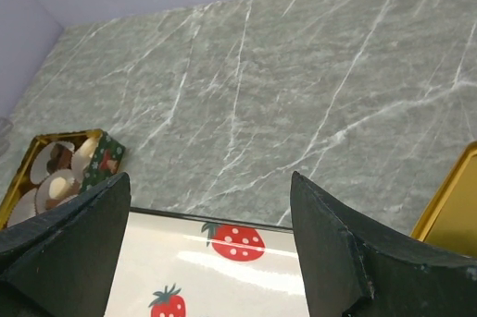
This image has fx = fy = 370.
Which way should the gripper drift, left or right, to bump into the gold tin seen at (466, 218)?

Right

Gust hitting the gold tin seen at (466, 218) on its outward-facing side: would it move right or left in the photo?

Left

